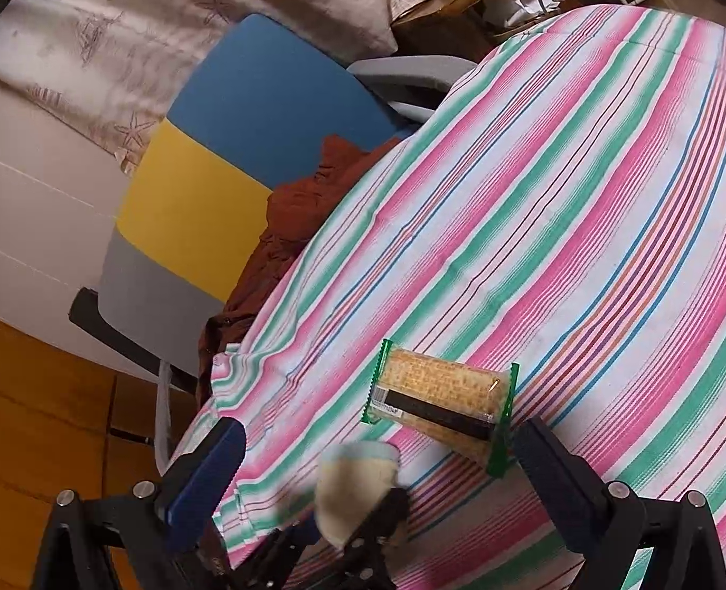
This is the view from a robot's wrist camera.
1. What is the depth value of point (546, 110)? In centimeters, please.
21.9 cm
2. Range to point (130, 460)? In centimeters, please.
100.9 cm
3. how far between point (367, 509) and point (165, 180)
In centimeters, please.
92.8 cm
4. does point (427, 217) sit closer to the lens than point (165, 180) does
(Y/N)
Y
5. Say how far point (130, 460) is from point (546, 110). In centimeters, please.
166.2 cm
